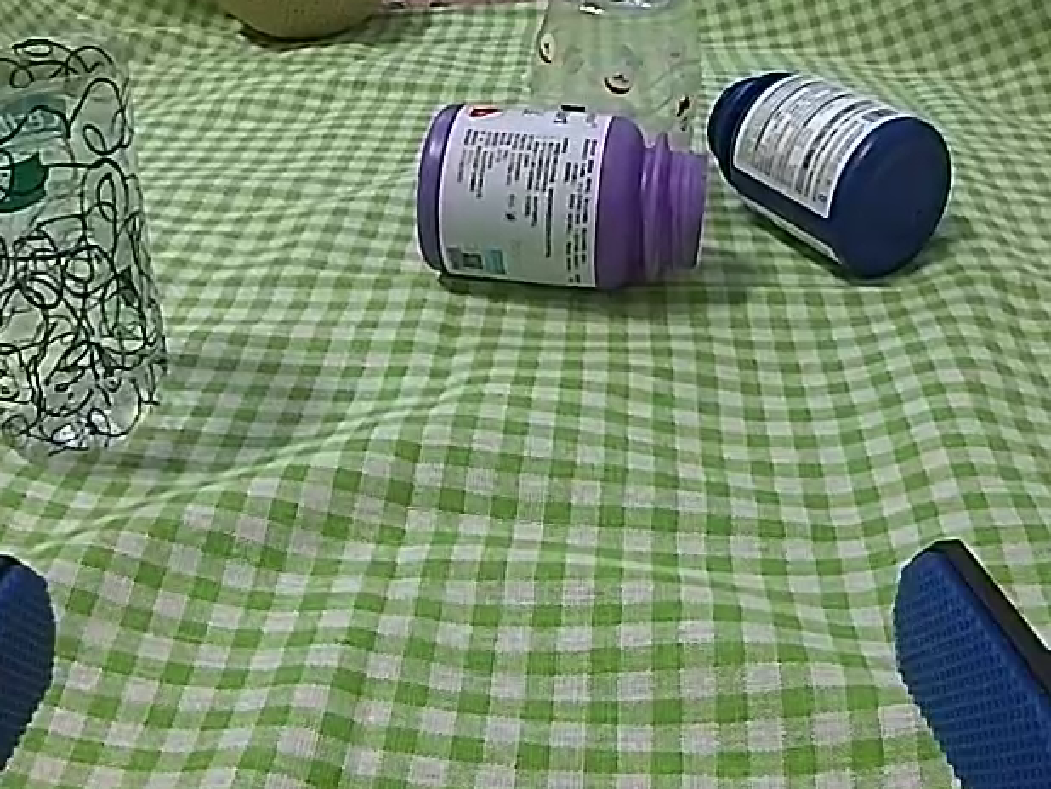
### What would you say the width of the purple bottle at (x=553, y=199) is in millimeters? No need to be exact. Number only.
61

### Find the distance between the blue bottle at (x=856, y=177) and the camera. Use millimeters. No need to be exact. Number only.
358

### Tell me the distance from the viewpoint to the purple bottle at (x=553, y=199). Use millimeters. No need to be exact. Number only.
350

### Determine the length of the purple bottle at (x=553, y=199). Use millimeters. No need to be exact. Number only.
98

